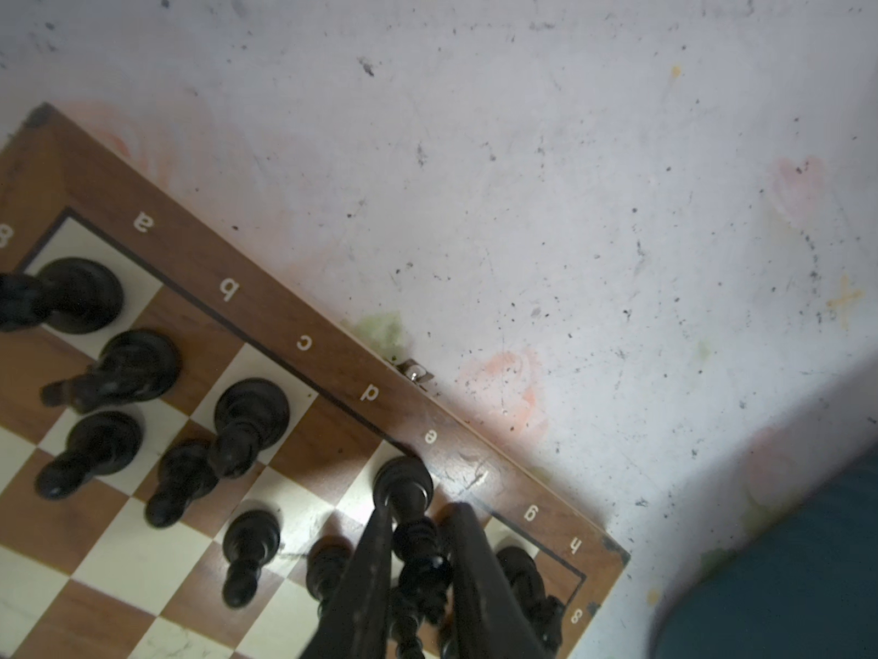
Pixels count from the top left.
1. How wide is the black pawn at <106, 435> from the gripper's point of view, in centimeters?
Around 1.4 centimeters
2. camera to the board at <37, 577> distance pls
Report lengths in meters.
Around 0.100 meters
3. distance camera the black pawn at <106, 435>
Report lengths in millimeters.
Around 94 millimeters
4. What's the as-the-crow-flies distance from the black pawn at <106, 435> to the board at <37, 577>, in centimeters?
Around 4.5 centimeters
